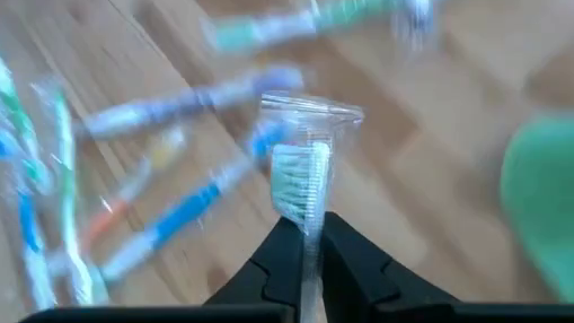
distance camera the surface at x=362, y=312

Estimated at 61 mm.

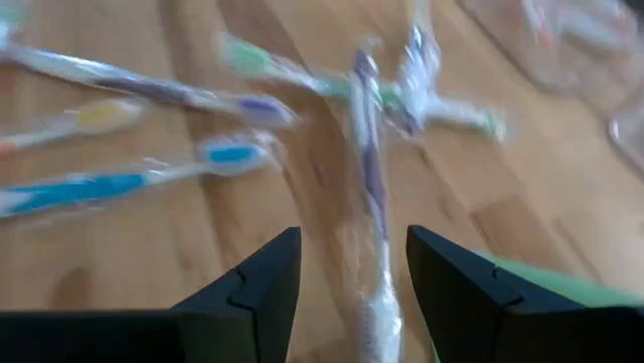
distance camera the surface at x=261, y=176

Estimated at 181 mm.

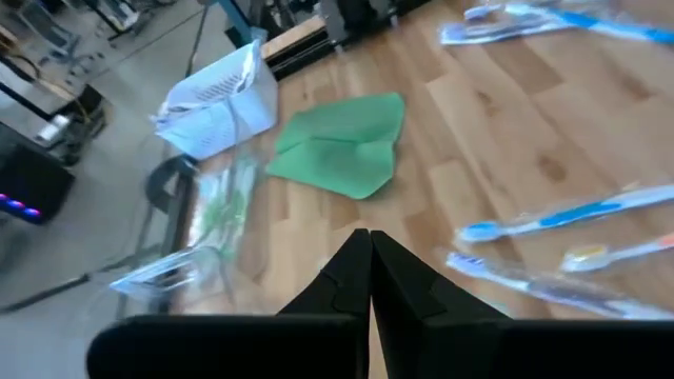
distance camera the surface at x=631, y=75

Estimated at 341 mm.

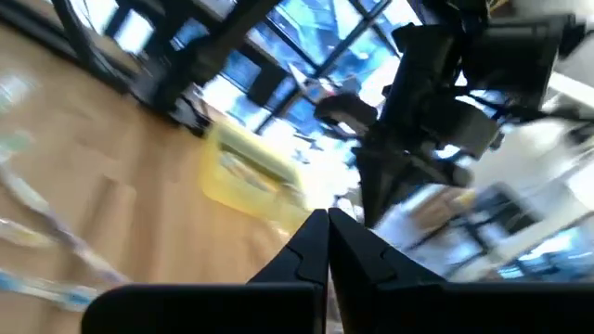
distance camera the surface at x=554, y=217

Estimated at 3223 mm.

